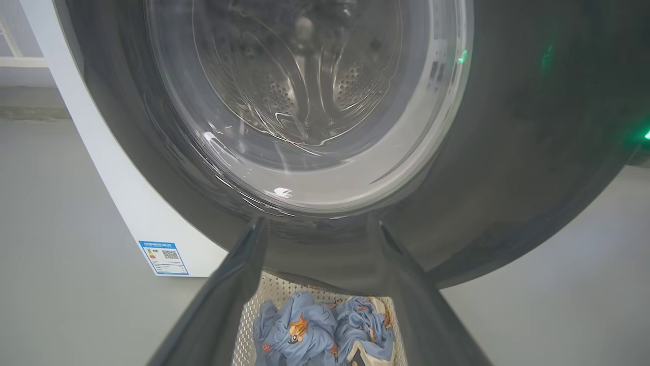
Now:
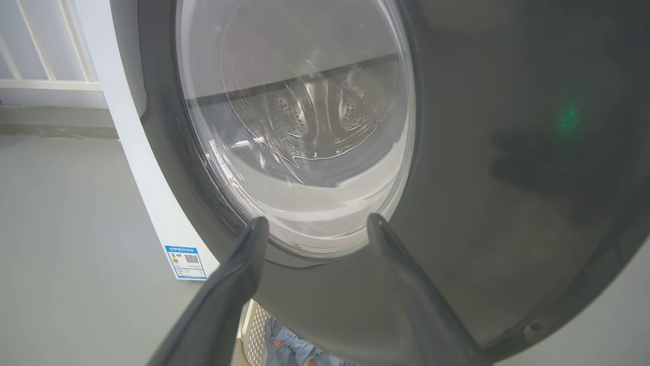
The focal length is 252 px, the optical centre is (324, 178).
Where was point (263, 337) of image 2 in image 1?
[252, 338]
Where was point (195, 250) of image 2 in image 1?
[173, 245]
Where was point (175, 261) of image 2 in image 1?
[152, 257]
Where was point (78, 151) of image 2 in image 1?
[50, 135]
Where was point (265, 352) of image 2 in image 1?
[254, 354]
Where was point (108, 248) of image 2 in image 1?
[81, 241]
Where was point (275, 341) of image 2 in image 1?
[264, 345]
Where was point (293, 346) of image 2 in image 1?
[284, 351]
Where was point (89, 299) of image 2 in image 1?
[59, 298]
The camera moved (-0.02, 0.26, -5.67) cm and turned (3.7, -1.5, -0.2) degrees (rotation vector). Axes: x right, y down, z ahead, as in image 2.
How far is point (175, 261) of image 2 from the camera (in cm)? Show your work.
Same point in image 1: (152, 257)
Lens distortion: small
Without the rotation = (152, 257) rotated by (-3.7, 1.5, 0.2) degrees = (157, 273)
Parallax in x = 157 − 175 = -18 px
Pixels from centre = 157 − 324 = -167 px
Depth = (focal length × move right − pixels from centre × move ahead) / parallax = (252 × (-0.02) − (-167) × (-5.67)) / (-18) = (-5.04 − 946.89) / (-18) = -951.93 / (-18) = 52.9 cm
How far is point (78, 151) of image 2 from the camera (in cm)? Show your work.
Same point in image 1: (50, 135)
Lens distortion: too large to triangulate
Estimated depth ≈ 97.1 cm
